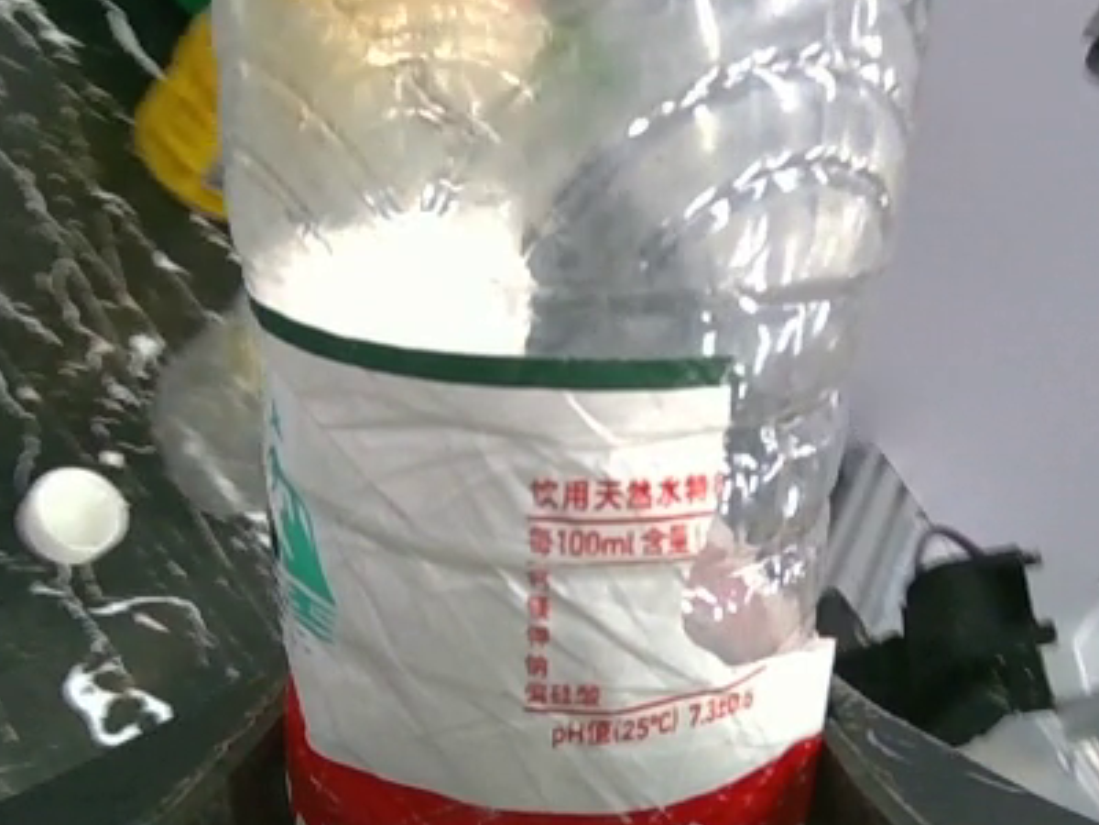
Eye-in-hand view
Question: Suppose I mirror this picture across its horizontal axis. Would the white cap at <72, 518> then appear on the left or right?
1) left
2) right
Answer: 1

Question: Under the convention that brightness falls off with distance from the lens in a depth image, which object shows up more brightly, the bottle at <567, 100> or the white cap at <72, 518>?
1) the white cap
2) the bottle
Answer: 2

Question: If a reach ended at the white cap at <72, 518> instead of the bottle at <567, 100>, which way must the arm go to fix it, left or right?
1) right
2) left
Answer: 1

